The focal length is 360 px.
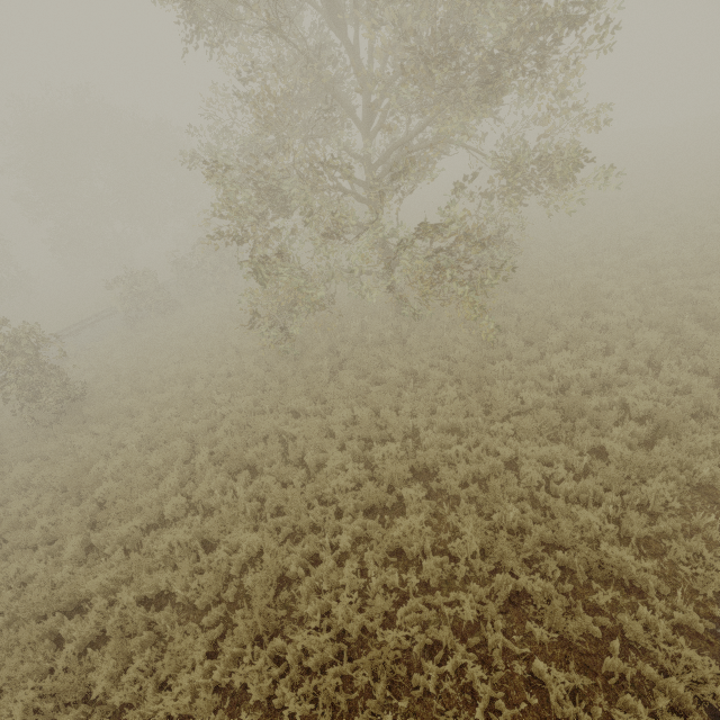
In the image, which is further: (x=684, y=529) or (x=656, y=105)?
(x=656, y=105)

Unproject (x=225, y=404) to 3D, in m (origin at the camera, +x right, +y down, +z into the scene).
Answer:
(-4.35, 1.44, 11.65)

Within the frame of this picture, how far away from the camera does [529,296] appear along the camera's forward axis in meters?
12.9

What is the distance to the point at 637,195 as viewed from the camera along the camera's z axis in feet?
62.3

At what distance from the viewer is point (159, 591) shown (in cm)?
698

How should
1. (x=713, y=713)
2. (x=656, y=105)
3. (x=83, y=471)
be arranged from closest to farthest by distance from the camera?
(x=713, y=713)
(x=83, y=471)
(x=656, y=105)

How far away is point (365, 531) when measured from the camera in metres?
6.91

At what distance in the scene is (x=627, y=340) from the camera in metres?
9.71

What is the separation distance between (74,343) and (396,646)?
22584 millimetres

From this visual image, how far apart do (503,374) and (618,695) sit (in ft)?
22.4

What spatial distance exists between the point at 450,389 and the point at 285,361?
20.3ft

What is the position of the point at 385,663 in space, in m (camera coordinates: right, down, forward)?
(0.35, 4.18, 4.97)

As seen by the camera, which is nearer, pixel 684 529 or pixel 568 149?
pixel 684 529

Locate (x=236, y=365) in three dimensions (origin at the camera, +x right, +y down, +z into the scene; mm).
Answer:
(-4505, 185, 13164)

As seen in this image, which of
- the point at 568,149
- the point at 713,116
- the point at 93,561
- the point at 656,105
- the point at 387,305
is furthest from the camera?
the point at 656,105

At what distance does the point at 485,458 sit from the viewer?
7.62m

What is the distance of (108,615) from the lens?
22.0 feet

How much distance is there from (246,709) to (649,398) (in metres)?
9.45

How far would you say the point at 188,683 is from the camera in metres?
5.28

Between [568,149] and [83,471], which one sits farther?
[83,471]

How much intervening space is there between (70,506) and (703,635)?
42.3 ft
